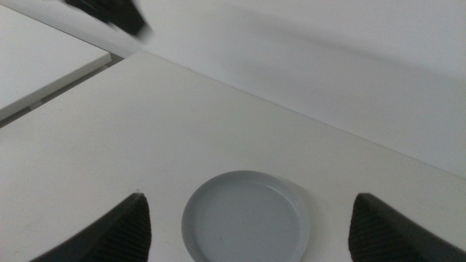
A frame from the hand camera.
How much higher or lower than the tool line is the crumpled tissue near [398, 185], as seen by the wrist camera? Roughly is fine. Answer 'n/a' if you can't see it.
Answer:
n/a
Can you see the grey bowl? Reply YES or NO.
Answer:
YES
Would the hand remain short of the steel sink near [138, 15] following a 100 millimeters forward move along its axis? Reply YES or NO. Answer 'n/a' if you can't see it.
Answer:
n/a
